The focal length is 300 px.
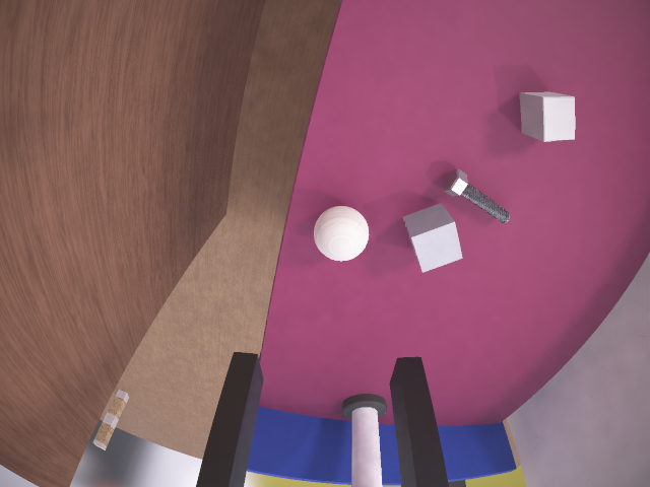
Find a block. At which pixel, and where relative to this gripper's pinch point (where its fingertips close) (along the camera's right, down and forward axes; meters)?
[433,236], offset (0.107, -0.059, 0.166)

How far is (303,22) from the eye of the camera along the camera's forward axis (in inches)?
33.12

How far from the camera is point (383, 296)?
1.266 feet

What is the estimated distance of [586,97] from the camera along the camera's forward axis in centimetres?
22.9

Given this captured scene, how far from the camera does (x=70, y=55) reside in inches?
8.40

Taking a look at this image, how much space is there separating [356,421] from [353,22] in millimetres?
596

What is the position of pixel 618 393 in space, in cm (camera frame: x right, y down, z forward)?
(60.7, 31.0, 34.5)

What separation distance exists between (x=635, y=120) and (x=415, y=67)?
1.126 ft

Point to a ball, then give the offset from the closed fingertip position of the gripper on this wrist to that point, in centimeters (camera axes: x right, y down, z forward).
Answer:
(341,233), offset (1.5, -6.2, 16.1)

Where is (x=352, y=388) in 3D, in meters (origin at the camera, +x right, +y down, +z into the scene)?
(0.051, 0.266, 0.503)

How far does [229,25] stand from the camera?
627 millimetres

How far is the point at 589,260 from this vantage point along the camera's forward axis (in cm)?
34.3

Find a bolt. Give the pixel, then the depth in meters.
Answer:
(461, 187), 0.278 meters

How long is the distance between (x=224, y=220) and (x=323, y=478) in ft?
3.51

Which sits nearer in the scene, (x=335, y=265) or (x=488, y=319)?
(x=335, y=265)

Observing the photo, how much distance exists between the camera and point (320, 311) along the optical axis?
1.326ft

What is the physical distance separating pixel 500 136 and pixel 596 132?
0.16 metres

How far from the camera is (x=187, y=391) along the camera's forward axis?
207.5 centimetres

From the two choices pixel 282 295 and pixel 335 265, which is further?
pixel 282 295
